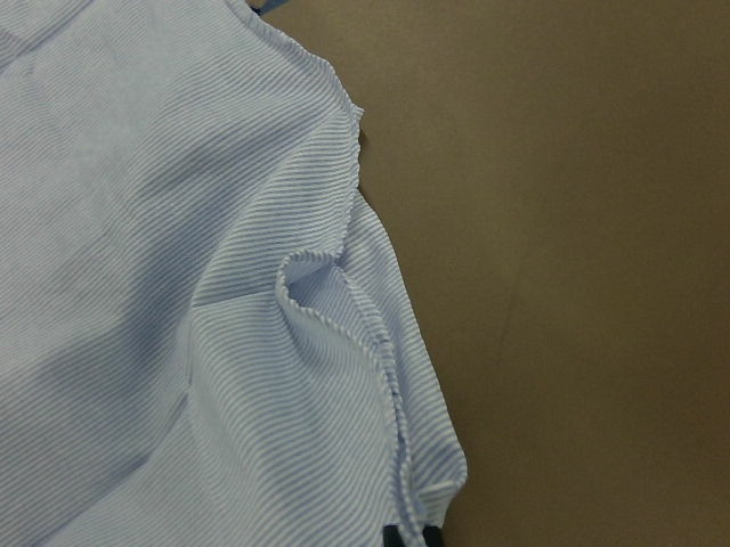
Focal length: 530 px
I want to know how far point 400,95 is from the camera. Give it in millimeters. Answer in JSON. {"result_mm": 281}
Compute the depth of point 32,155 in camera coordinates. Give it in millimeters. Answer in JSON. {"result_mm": 277}
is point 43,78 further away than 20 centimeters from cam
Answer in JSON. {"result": true}
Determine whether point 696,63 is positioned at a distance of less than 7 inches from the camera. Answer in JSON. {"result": false}
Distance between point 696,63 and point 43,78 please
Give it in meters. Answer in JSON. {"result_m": 0.348}
